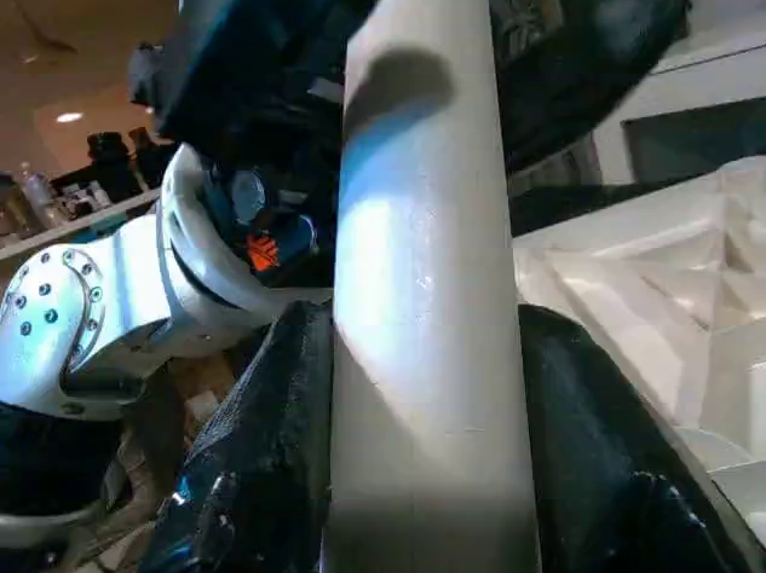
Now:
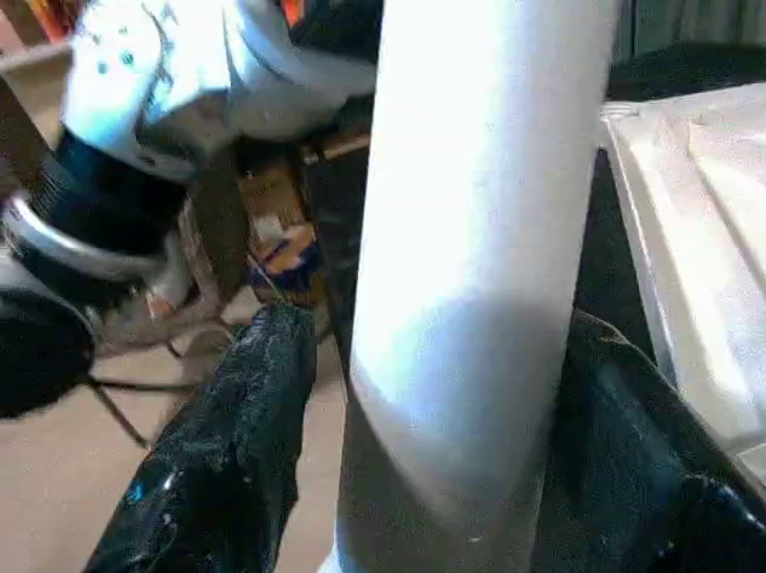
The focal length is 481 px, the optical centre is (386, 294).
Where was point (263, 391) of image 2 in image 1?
on the gripper
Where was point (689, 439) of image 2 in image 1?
on the gripper
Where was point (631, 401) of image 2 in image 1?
on the gripper
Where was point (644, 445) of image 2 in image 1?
on the gripper
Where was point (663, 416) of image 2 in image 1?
on the gripper
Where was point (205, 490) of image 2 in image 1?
on the gripper
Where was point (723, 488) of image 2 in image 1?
on the gripper
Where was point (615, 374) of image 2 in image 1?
on the gripper
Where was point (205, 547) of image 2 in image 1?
on the gripper
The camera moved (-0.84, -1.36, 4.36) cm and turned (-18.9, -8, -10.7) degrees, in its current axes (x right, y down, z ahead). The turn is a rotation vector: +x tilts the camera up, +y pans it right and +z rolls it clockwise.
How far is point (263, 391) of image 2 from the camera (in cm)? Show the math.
Same point in image 1: it moves with the camera, so can't triangulate
Depth: about 6.8 cm
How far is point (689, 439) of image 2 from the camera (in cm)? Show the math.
Same point in image 1: it moves with the camera, so can't triangulate
Depth: about 6.2 cm
